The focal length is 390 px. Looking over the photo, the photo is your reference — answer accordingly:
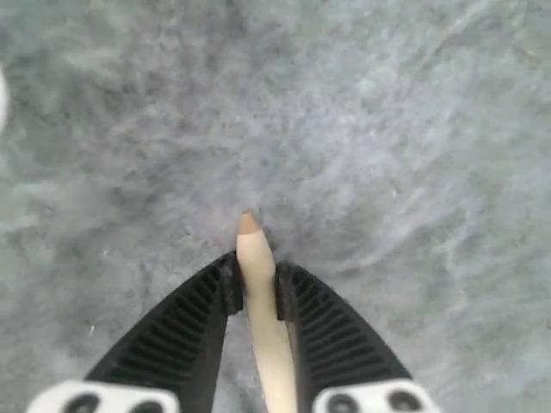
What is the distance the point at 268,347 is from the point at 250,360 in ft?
0.043

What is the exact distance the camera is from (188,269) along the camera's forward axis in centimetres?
12.0

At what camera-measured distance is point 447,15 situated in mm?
101

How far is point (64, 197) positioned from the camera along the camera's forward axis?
0.113 meters

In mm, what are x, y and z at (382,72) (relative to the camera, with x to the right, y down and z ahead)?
(27, -36, 104)

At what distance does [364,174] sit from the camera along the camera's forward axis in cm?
11.2

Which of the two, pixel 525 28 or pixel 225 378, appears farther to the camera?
pixel 225 378

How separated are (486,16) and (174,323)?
0.366 ft

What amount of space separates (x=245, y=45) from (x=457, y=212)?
77 mm

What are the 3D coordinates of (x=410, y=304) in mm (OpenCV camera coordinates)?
(41, 31, 125)

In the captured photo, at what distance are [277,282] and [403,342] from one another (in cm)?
5.0

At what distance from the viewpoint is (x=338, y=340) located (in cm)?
9.3

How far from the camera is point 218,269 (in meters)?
0.112

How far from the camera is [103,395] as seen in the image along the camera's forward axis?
0.073m

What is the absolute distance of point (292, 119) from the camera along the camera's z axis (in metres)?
0.107

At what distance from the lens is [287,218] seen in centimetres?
11.5

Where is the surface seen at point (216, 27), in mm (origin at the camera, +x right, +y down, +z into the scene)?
(-17, -46, 101)

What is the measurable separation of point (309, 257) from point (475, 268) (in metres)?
0.052

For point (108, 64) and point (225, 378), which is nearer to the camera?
point (108, 64)

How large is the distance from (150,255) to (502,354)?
12.1cm
